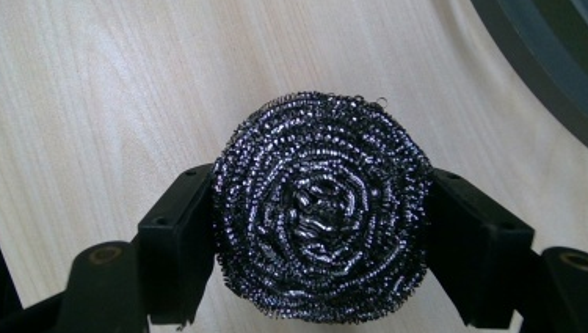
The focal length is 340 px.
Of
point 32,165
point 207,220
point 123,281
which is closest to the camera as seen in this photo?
point 123,281

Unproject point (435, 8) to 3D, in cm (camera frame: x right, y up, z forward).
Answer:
(6.3, 7.1, 15.3)

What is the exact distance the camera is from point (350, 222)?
8.2 cm

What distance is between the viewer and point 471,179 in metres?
0.16

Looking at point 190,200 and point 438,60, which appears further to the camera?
point 438,60

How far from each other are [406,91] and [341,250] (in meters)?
0.10

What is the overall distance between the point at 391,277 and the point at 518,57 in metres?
0.12

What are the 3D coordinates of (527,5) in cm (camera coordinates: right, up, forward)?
(9.0, 6.2, 13.3)

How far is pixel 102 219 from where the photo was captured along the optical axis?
0.15 metres

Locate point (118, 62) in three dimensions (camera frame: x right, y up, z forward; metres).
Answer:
(-0.078, 0.046, 0.147)

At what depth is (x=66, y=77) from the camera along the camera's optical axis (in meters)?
0.14

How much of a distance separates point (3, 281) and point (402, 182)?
0.829ft

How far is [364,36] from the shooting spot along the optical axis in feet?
0.50

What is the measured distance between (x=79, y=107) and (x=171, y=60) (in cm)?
4.6

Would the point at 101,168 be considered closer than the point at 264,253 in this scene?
No

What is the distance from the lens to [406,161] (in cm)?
8.4

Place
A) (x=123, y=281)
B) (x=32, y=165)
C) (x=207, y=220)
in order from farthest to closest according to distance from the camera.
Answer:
1. (x=32, y=165)
2. (x=207, y=220)
3. (x=123, y=281)

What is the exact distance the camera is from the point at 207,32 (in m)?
0.15

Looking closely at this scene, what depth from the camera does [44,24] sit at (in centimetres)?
14.4

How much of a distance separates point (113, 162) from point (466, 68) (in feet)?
0.54

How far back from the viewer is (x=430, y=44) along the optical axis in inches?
6.05
